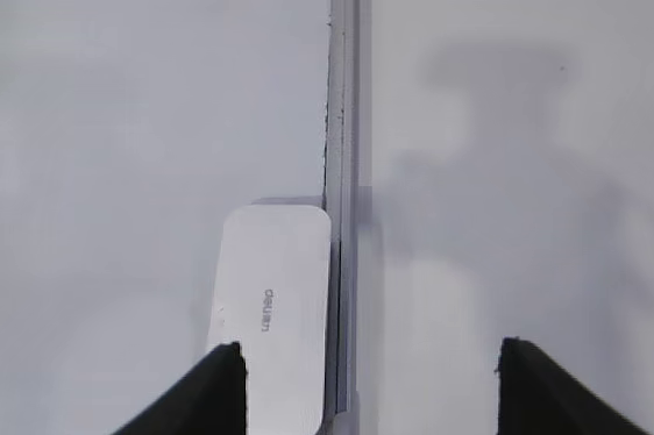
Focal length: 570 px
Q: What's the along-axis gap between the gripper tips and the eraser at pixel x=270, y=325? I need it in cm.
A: 16.0 centimetres.
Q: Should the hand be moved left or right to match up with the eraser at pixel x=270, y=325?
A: Left.
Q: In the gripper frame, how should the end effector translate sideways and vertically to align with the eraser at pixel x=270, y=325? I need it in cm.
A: Left 4.9 centimetres, down 8.3 centimetres.
